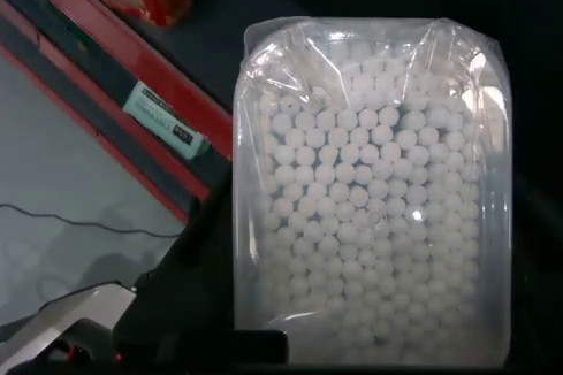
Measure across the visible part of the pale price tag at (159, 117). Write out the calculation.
True size: about 18.4 cm
Edge pixels: (130, 94), (204, 153)
Size in pixels = sqrt((204 - 130)^2 + (153 - 94)^2) = 95 px
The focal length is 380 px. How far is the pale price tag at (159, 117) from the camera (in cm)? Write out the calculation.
Depth = focal length * true size / size in pixels = 380 * 18.4 / 95 = 73.6 cm
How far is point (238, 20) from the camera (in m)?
0.374
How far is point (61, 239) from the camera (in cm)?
115.2
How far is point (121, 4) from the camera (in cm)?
34.9
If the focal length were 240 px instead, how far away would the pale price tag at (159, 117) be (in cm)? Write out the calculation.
Depth = focal length * true size / size in pixels = 240 * 18.4 / 95 = 46.5 cm
